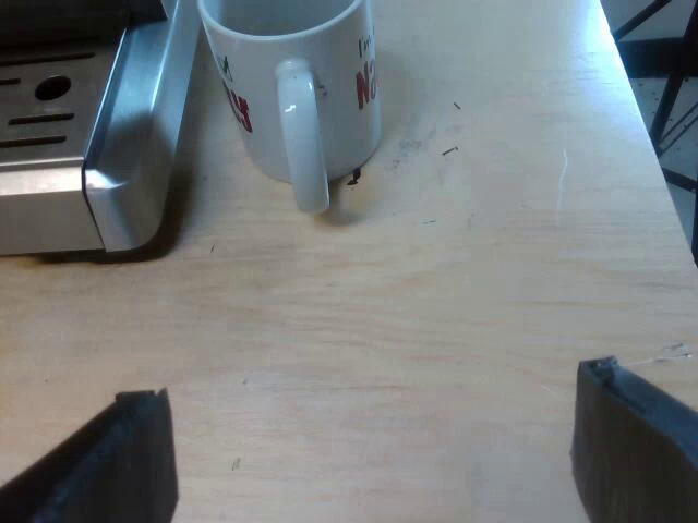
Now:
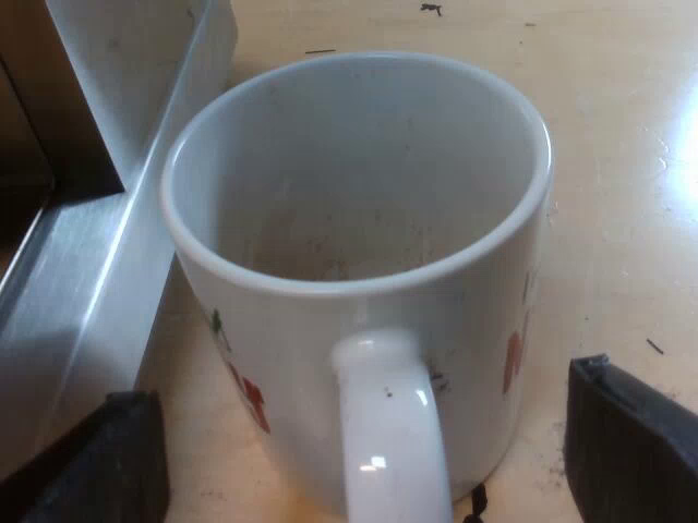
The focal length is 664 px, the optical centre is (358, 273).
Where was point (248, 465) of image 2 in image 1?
[242, 166]
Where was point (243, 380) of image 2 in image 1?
[238, 98]
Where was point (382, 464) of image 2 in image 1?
[294, 107]
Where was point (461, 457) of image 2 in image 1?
[343, 142]
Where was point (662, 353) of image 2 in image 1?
[460, 109]
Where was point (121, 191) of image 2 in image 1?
[165, 18]
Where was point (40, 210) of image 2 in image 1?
[124, 31]
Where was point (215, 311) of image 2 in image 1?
[225, 56]
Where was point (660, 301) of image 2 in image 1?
[466, 84]
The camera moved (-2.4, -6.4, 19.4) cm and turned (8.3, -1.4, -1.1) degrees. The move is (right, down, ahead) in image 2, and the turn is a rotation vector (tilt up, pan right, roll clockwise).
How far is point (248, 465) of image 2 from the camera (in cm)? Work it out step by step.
Match in image 1: (242, 166)
Lens distortion: small
With the camera's turn undone = (242, 166) rotated by (-8.3, 1.4, 1.1) degrees = (261, 261)
Disparity in y = 261 − 465 = -204 px
Pixels from centre = 261 − 273 = -12 px
Depth = (focal length × move down − pixels from centre × move ahead) ÷ disparity = (664 × (-6.4) − (-12) × 19.4) ÷ (-204) = (-4249.6 − (-232.8)) ÷ (-204) = -4016.8 ÷ (-204) = 19.7 cm
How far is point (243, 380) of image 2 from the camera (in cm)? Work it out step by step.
Match in image 1: (238, 98)
Lens distortion: small
With the camera's turn undone = (238, 98) rotated by (-8.3, 1.4, 1.1) degrees = (260, 196)
Disparity in y = 196 − 380 = -184 px
Pixels from centre = 196 − 273 = -77 px
Depth = (focal length × move down − pixels from centre × move ahead) ÷ disparity = (664 × (-6.4) − (-77) × 19.4) ÷ (-184) = (-4249.6 − (-1493.8)) ÷ (-184) = -2755.8 ÷ (-184) = 15.0 cm
